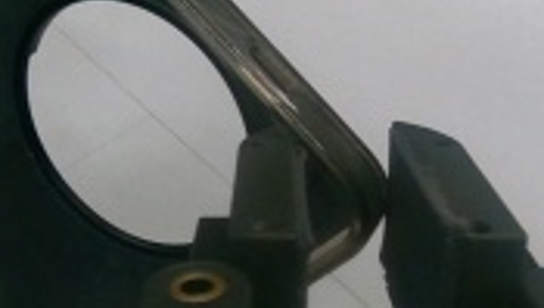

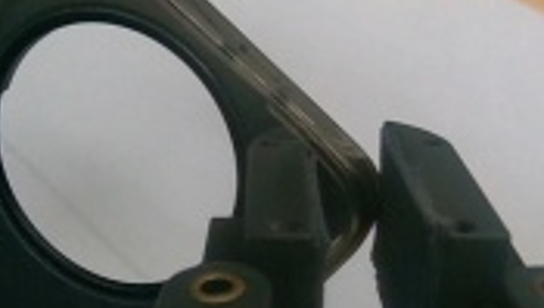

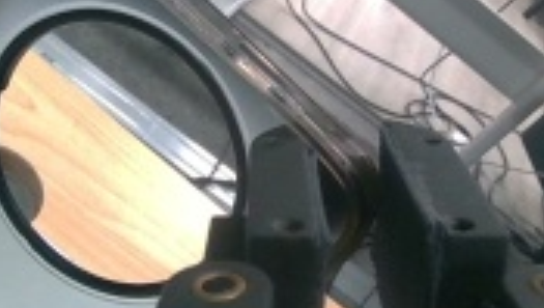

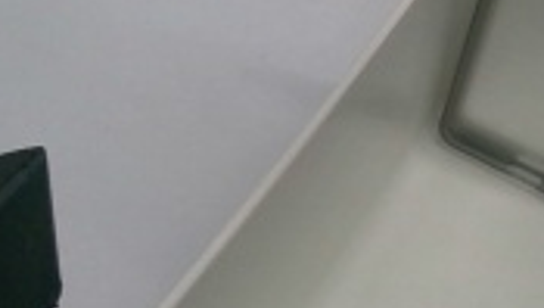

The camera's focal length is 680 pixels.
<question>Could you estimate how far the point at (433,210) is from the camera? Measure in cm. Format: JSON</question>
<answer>{"result_cm": 26.7}</answer>
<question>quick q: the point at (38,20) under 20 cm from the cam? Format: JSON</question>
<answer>{"result": false}</answer>
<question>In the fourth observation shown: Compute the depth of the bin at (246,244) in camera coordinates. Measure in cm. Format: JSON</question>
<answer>{"result_cm": 17.8}</answer>
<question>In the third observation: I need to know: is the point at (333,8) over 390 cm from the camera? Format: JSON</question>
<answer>{"result": false}</answer>
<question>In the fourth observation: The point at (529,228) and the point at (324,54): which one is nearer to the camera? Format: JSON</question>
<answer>{"result": "point at (529,228)"}</answer>
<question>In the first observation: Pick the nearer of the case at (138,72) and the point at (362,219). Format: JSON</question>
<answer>{"result": "point at (362,219)"}</answer>
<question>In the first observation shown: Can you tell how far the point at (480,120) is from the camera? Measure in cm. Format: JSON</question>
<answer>{"result_cm": 32.8}</answer>
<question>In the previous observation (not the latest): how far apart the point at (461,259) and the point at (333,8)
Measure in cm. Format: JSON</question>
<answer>{"result_cm": 201.9}</answer>
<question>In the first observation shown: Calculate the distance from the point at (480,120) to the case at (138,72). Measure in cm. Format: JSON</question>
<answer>{"result_cm": 18.2}</answer>
